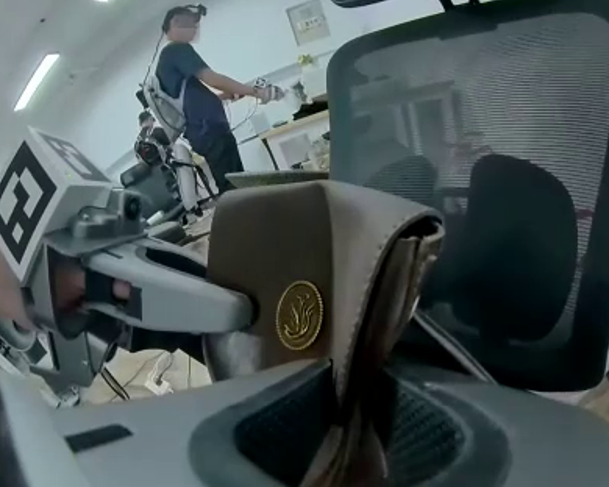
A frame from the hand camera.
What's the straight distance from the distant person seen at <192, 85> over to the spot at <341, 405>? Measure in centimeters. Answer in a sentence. The Euclidean distance from the distant person seen at <192, 85> to the spot at <341, 405> measures 156.7 centimeters.
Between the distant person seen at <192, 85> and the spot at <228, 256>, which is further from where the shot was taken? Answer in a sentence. Given the spot at <228, 256> and the distant person seen at <192, 85>, the farther one from the lens is the distant person seen at <192, 85>.
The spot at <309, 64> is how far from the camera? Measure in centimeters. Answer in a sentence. The spot at <309, 64> appears at a camera distance of 139.2 centimeters.
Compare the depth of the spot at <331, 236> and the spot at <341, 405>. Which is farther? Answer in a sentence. Of the spot at <331, 236> and the spot at <341, 405>, the more distant from the viewpoint is the spot at <331, 236>.
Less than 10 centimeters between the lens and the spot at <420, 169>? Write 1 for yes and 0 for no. 0
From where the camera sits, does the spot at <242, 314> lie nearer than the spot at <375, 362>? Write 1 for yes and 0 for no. 0
